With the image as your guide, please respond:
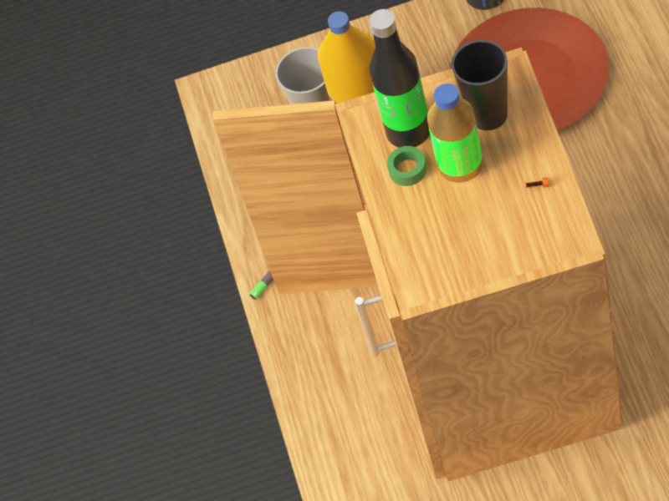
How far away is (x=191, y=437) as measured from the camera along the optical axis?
12.918 ft

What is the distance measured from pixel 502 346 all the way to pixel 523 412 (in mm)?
196

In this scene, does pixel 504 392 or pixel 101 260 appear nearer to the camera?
pixel 504 392

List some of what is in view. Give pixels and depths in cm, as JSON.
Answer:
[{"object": "cup", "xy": [483, 81], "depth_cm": 253.9}]

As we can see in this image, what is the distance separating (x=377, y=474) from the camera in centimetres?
283.2

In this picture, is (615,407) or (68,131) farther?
(68,131)

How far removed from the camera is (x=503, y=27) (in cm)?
320.0

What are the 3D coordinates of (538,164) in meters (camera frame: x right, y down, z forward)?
(0.258, -0.108, 2.506)

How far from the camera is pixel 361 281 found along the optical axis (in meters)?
2.982

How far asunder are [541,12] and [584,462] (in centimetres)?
79.5

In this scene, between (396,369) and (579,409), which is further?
(396,369)

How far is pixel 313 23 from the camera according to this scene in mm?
4440

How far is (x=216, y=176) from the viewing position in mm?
3157

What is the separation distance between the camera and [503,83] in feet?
8.105

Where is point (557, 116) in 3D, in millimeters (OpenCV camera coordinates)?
(347, -209, 3092)

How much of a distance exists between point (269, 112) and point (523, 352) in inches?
18.13

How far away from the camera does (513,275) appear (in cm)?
242.7

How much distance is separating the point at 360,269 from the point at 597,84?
1.628ft
